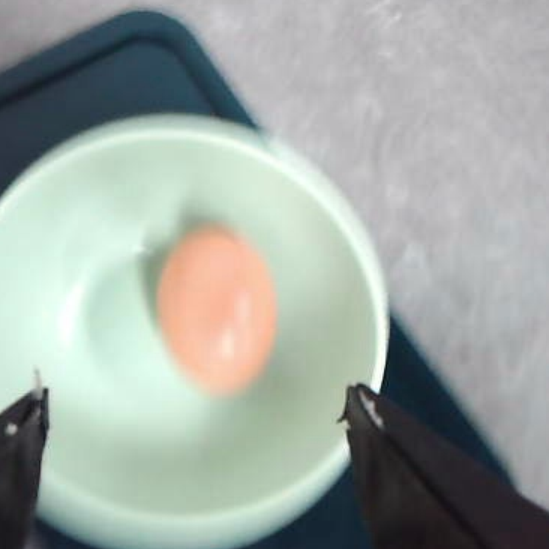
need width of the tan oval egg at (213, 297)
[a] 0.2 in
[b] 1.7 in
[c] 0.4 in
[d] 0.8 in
[b]

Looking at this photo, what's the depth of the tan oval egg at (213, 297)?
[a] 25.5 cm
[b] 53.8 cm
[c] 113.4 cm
[a]

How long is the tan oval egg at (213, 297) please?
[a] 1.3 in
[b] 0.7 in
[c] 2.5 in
[c]

